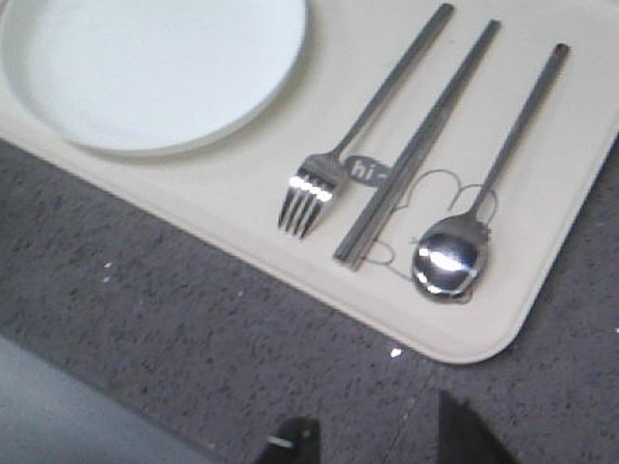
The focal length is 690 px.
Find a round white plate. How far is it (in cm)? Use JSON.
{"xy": [138, 54], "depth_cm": 43.0}
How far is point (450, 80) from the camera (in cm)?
41.3
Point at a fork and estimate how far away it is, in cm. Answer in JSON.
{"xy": [320, 179], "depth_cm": 37.8}
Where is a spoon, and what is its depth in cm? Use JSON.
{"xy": [450, 253], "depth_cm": 36.4}
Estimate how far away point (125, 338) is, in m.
0.363
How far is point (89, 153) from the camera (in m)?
0.405
